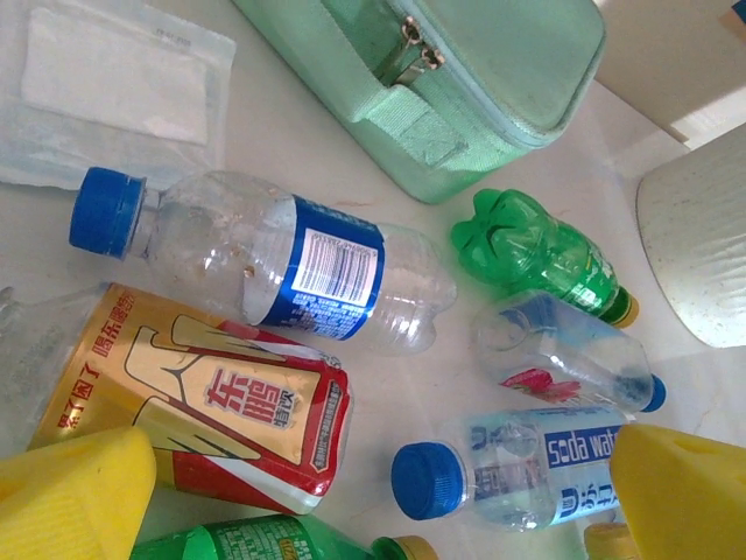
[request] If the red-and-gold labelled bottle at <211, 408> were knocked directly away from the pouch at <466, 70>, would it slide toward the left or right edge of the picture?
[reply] left
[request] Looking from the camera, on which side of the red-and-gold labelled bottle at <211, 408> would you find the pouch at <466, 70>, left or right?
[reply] right
